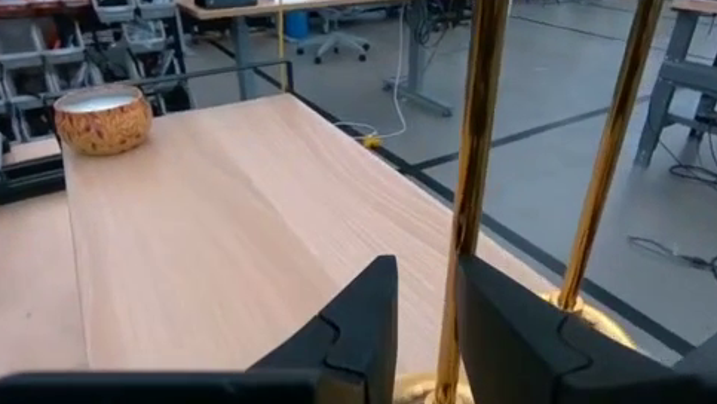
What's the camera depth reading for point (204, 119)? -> Approx. 1.4 ft.
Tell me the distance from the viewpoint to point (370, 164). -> Approx. 1.1 ft.
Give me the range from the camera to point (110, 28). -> Approx. 6.6 ft.
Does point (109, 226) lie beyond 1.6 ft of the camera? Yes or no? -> No.
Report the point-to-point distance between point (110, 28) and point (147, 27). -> Approx. 0.5 ft.
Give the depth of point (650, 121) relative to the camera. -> Approx. 7.8 ft.
